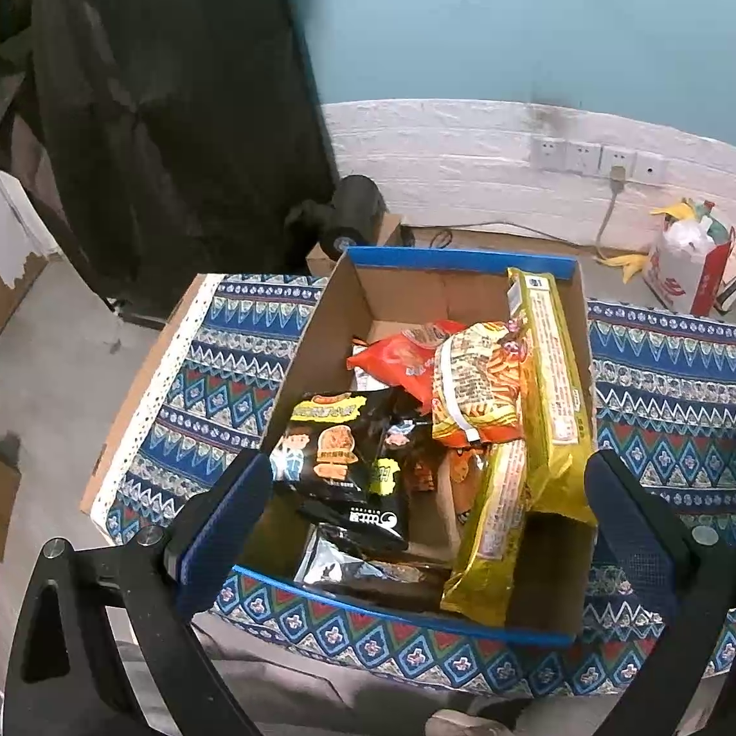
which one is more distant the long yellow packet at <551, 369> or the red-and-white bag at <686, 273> The red-and-white bag is deeper.
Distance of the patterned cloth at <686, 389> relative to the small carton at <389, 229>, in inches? My estimate is 31.7 inches.
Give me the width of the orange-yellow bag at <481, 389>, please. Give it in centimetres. Probably around 6.0 centimetres.
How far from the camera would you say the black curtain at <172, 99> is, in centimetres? Its depth is about 41.5 centimetres.
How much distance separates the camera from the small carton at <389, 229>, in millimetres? Its depth is about 985 millimetres.
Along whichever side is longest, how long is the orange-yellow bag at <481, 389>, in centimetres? Best guess, 8.5 centimetres.
